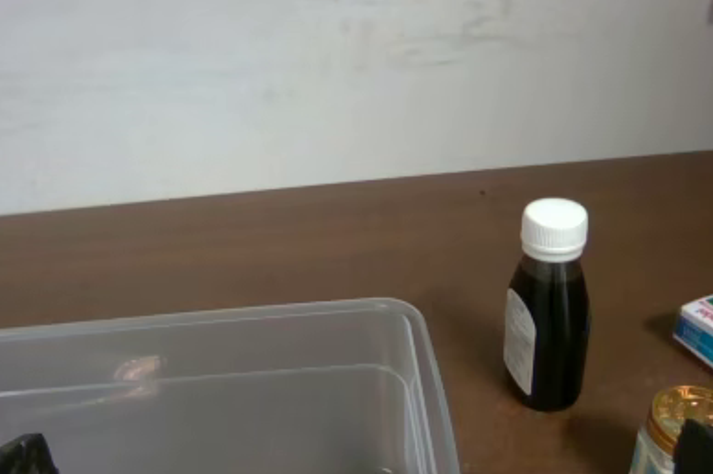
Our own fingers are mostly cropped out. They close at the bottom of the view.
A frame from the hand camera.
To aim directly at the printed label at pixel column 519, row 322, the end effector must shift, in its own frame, down.
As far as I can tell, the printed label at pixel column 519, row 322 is 0.317 m from the camera.
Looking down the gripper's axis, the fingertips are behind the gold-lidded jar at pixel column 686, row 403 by 0.135 m.
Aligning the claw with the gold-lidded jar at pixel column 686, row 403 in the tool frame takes 0.149 m to the right and 0.097 m down.
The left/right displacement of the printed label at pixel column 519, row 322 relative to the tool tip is 0.094 m to the right.
